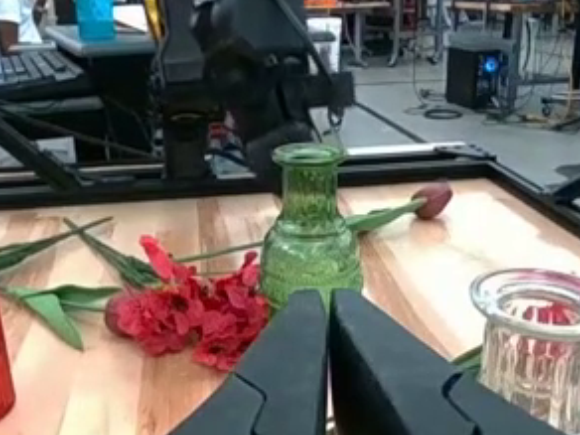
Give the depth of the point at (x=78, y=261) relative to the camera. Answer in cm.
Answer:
That's 58.5 cm.
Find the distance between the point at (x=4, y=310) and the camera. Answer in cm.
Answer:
It's about 49.7 cm away.
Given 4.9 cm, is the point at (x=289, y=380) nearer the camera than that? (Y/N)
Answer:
N
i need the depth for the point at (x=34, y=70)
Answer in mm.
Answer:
1061 mm or so.
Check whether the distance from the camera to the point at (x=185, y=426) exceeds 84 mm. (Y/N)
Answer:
N
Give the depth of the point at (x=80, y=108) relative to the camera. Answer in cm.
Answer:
The depth is 99.6 cm.
